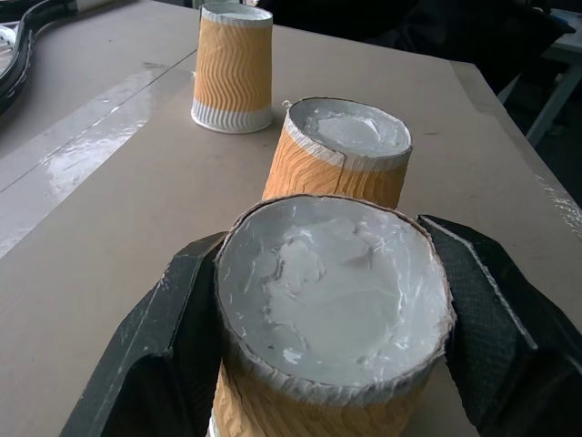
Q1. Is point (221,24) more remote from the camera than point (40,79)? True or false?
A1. False

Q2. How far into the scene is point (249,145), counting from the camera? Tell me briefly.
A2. 0.287 m or so.

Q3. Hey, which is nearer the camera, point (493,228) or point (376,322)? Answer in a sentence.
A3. That would be point (376,322).

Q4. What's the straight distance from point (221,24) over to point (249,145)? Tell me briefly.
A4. Roughly 0.088 m.

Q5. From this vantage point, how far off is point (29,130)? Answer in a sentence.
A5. I'd say 0.258 m.

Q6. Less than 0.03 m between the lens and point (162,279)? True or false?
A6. False

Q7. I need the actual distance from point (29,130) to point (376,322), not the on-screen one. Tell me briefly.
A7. Around 0.290 m, point to point.

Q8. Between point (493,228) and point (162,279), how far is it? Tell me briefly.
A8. Approximately 0.250 m.

